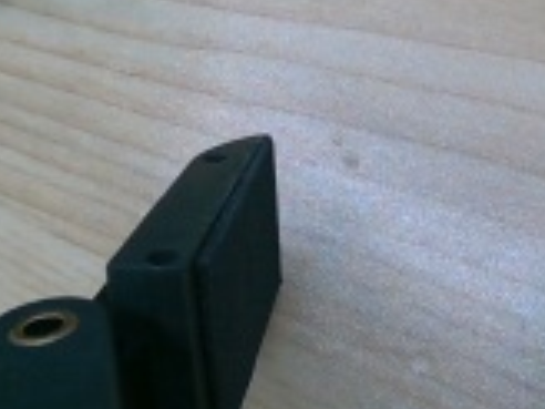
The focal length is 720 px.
The distance between the lens and the point at (98, 267) is 4.5 inches.
Comparing the point at (533, 340) and the point at (191, 4), the more distant object is the point at (191, 4).
Measured from the camera, the point at (533, 108) is 4.5 inches away.
As the crow flies, the point at (540, 271) to the point at (533, 340) is 0.4 inches.
distance from the point at (337, 231) to the point at (191, 4) is roughly 2.1 inches
The real-world distance between the point at (177, 104) and the point at (98, 267) is approximately 1.2 inches.
The distance between the lens and the point at (177, 104) is 5.0 inches.
